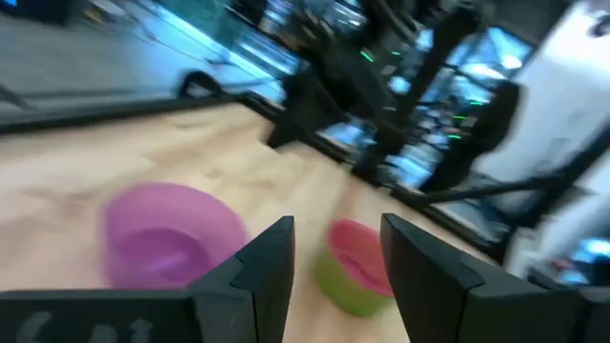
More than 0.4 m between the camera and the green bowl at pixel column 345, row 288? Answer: no
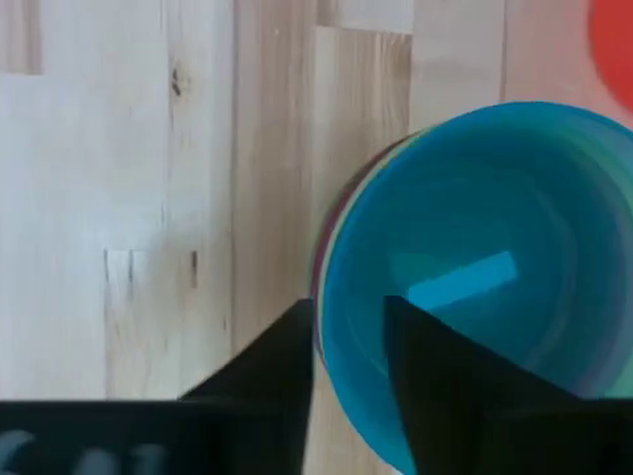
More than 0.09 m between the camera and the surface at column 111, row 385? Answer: yes
